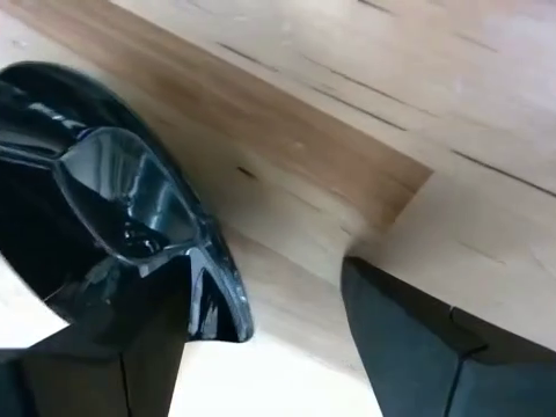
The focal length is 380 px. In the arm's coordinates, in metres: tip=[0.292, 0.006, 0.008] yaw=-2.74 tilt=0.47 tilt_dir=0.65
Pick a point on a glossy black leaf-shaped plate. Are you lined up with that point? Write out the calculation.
Glossy black leaf-shaped plate: at (87, 209)
Spot straight below the gripper: (281, 267)
Error right in the picture ≈ -0.052 m
Error up in the picture ≈ 0.018 m
Picture right, in the arm's axes = (cos(yaw), sin(yaw)) = (cos(-2.74), sin(-2.74)) = (-0.920, -0.391)
Picture up, in the arm's axes = (-sin(yaw), cos(yaw)) = (0.391, -0.920)
Move = error right × picture right + error up × picture up = -0.052 × (-0.920, -0.391) + 0.018 × (0.391, -0.920) = (0.055, 0.004) m
Target = tip + move = (0.292, 0.006) + (0.055, 0.004) = (0.347, 0.010) m
Length of the move = √(0.055² + 0.004²) = 0.055 m
Lined up (within 0.02 m)? 0.055 ≥ 0.02, so no
